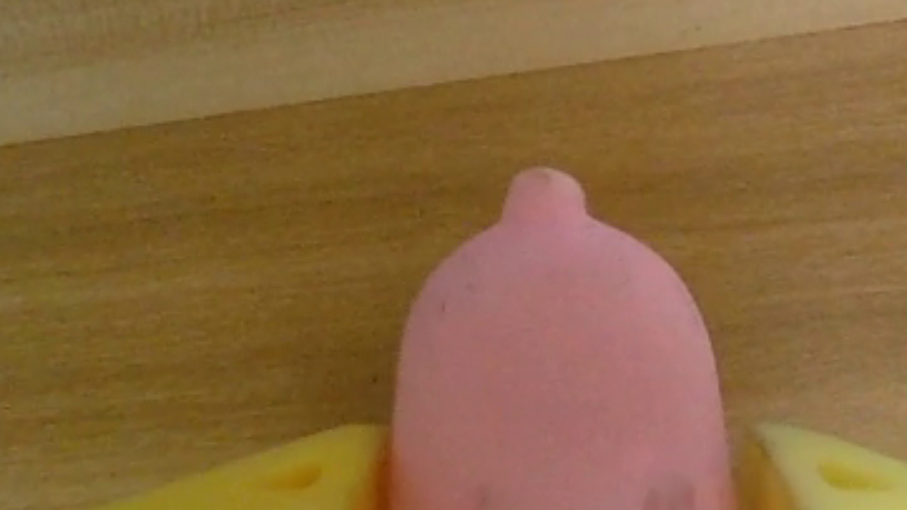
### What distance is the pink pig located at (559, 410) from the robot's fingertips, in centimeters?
2.0cm away.

